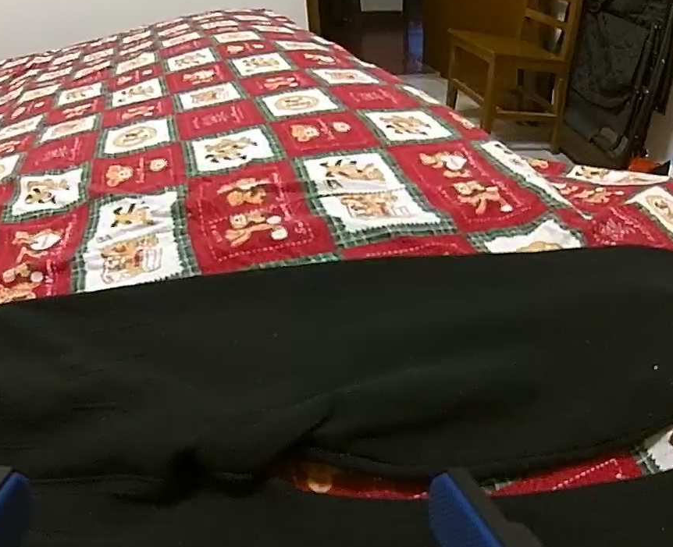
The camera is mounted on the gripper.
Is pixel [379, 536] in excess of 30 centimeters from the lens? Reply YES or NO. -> NO
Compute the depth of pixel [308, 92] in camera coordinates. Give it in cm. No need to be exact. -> 58
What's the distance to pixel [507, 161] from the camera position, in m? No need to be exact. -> 0.45
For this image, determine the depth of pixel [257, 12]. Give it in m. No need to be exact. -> 1.14
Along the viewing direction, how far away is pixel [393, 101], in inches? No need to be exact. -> 22
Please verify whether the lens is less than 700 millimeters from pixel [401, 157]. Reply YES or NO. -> YES
